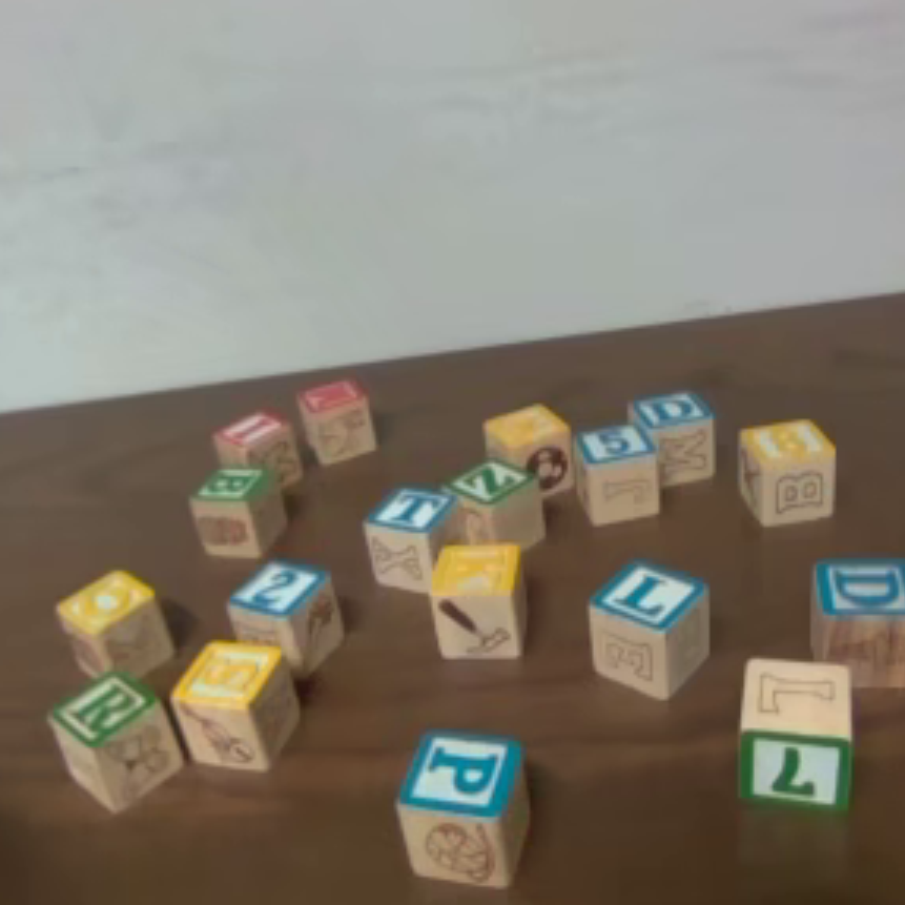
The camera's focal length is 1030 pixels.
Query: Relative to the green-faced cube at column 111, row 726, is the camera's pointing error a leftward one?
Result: No
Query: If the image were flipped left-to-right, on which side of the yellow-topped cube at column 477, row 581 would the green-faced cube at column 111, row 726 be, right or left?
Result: Right
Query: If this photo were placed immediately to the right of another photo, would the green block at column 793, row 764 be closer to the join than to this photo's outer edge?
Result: No
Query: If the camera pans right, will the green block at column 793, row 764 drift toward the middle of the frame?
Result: Yes
